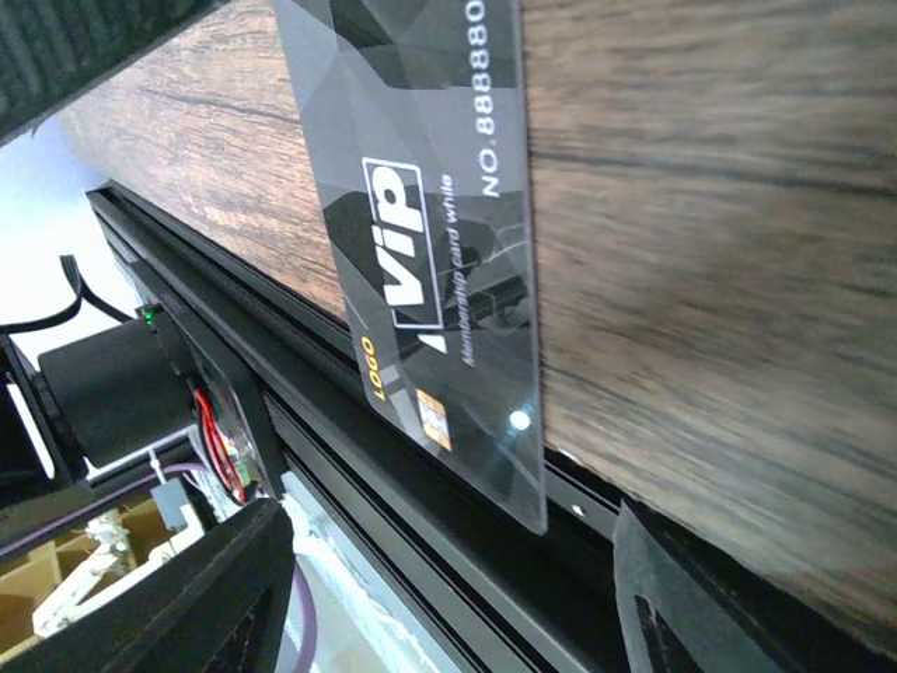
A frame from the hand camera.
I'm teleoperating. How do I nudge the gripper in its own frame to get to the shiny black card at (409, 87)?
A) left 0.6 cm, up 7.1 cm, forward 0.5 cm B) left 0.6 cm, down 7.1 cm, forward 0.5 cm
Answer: A) left 0.6 cm, up 7.1 cm, forward 0.5 cm
